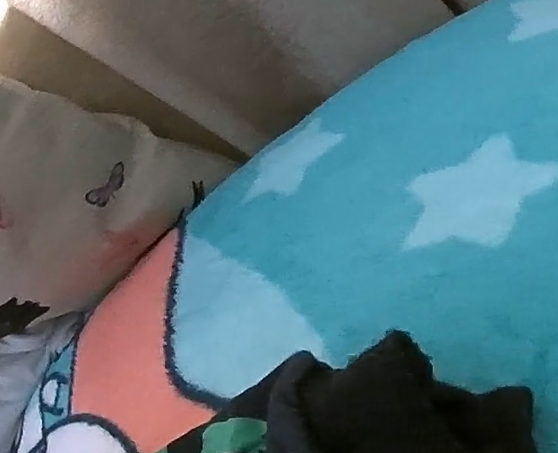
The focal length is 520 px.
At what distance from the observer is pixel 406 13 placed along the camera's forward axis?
280 mm

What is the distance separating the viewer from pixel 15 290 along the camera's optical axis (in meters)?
0.313

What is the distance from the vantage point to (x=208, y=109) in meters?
0.316

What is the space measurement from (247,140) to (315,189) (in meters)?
0.102

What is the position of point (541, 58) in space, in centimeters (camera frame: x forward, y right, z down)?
(19.7, 10.5, -7.8)

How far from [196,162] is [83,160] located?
0.077 meters

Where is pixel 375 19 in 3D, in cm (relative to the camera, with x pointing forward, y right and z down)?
(28.1, 4.7, -12.0)

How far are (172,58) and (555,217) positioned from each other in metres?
0.225

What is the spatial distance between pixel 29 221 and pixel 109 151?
61 mm

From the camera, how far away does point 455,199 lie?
187 mm

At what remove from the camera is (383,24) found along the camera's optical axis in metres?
0.283

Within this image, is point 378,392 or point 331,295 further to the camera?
point 331,295

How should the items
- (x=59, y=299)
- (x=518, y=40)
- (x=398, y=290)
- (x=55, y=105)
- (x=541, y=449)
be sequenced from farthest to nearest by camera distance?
1. (x=59, y=299)
2. (x=55, y=105)
3. (x=518, y=40)
4. (x=398, y=290)
5. (x=541, y=449)

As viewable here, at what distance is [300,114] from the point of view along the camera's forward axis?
0.327 meters

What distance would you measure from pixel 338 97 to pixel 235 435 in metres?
0.187

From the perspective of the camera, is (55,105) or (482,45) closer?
(482,45)

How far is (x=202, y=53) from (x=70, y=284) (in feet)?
0.555

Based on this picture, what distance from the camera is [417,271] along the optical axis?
0.181 metres

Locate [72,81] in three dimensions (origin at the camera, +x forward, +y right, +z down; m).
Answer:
(0.281, -0.123, -0.089)

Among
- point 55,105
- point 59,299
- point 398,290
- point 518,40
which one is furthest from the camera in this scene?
point 59,299

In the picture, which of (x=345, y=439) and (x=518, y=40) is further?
(x=518, y=40)

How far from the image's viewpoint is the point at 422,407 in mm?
113

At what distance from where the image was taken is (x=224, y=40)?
0.290 meters
